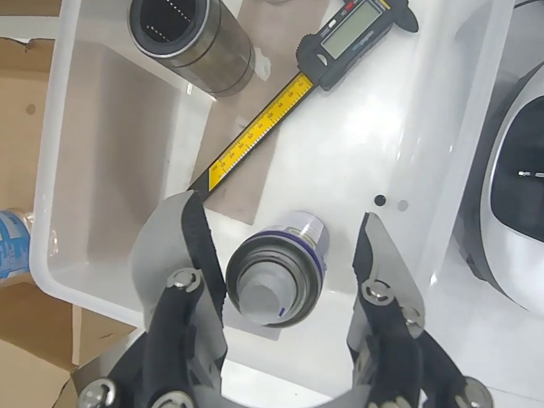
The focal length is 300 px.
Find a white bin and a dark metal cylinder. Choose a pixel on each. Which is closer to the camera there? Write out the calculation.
White bin: at (398, 129), depth ~ 20.1 cm
Dark metal cylinder: at (180, 22), depth ~ 15.7 cm
Compare the depths: 15.7 < 20.1
Closer to the camera: dark metal cylinder
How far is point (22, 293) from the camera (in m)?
0.26
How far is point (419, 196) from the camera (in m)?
0.20
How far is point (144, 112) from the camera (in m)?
0.20
